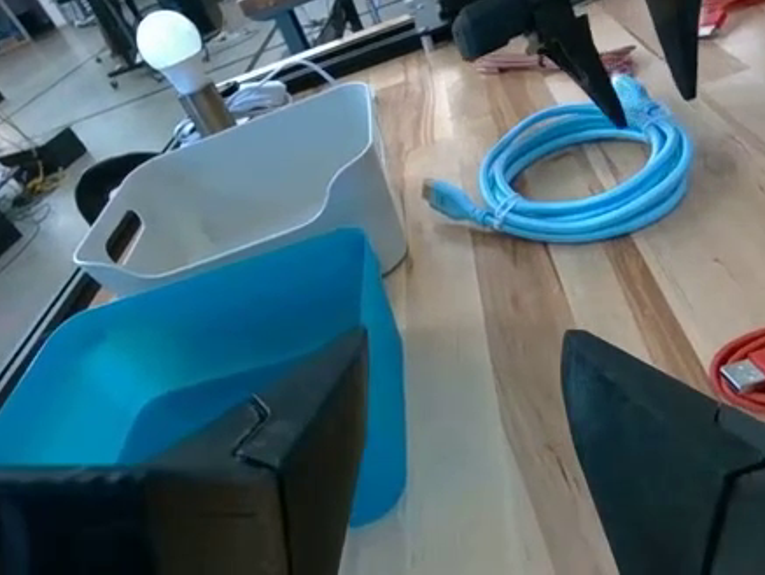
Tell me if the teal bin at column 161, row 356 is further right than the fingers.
no
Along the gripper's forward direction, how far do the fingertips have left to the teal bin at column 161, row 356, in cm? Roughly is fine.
20cm
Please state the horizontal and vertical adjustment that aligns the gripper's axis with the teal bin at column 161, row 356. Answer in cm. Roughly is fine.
left: 16cm; down: 11cm
